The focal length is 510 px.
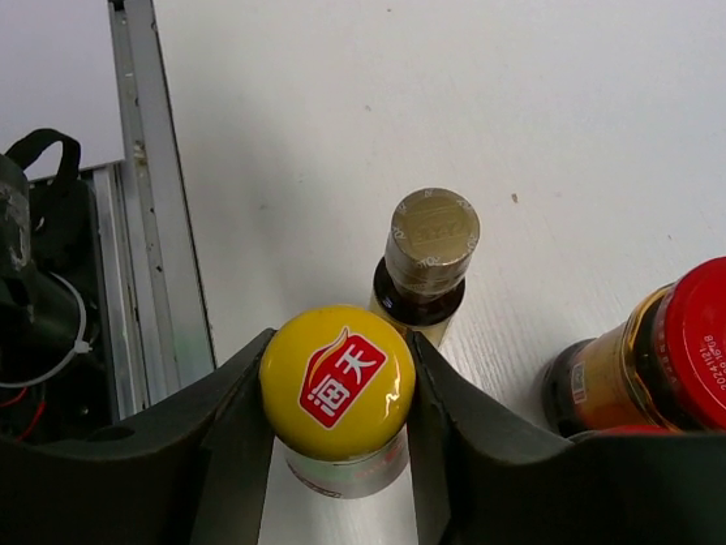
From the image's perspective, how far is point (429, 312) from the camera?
0.188 m

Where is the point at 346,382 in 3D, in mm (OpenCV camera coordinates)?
(-3, 22, 103)

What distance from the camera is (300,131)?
0.355 meters

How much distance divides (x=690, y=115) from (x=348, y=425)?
380 millimetres

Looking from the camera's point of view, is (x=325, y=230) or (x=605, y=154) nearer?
(x=325, y=230)

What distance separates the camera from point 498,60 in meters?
0.380

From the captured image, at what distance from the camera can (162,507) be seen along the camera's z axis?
50mm

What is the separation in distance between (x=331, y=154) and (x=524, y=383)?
192 millimetres

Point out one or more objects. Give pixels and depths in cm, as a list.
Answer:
- red-lidded jar [720, 342]: 16.2 cm
- slim brown bottle [433, 249]: 15.5 cm
- yellow-capped bottle [335, 386]: 10.3 cm

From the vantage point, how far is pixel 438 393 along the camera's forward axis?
0.097m

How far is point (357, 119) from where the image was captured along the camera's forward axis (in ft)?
1.178

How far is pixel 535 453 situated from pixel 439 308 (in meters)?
0.157

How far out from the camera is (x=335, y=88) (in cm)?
36.9

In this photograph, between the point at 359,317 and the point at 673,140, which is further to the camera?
the point at 673,140

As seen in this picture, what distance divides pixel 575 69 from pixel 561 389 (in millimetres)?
247

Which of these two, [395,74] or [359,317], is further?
[395,74]

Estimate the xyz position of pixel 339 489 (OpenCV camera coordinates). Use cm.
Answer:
(-0.6, 5.4, 12.5)

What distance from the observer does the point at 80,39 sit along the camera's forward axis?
37.6cm
